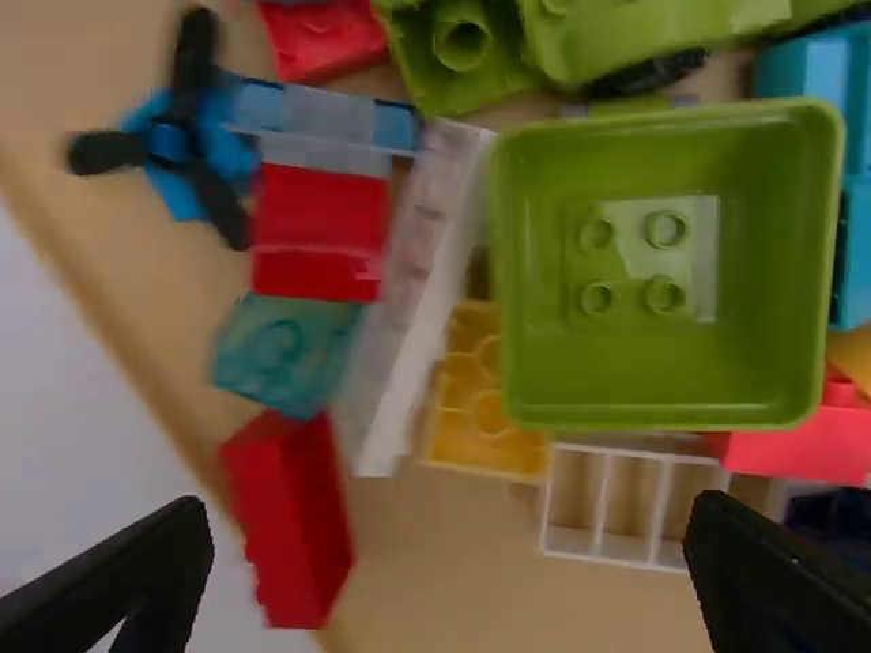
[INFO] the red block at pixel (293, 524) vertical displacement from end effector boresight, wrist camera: 0.048 m down
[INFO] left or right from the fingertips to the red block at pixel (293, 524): left
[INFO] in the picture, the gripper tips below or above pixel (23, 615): above
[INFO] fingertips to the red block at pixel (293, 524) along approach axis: 0.046 m
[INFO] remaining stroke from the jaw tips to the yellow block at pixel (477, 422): 0.046 m
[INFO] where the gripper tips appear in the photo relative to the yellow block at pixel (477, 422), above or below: below
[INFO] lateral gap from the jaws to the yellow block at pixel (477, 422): 0.007 m to the right
